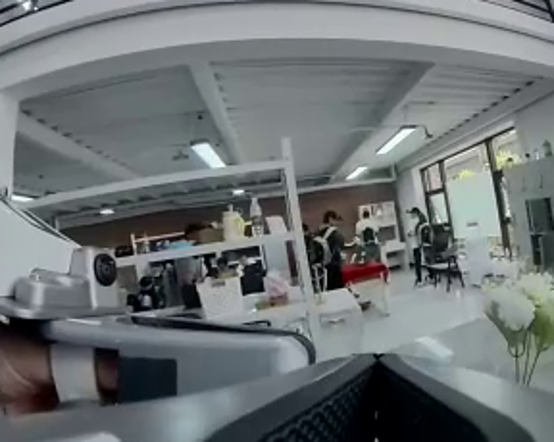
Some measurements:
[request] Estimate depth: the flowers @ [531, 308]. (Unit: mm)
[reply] About 240 mm
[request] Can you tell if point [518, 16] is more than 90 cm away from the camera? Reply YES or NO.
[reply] YES
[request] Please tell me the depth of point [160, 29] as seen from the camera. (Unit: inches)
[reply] About 65.7 in
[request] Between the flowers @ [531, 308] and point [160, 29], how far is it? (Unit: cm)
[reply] About 216.8 cm
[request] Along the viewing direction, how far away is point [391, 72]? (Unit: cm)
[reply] About 254.8 cm
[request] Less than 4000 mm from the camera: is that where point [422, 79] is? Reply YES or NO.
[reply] YES
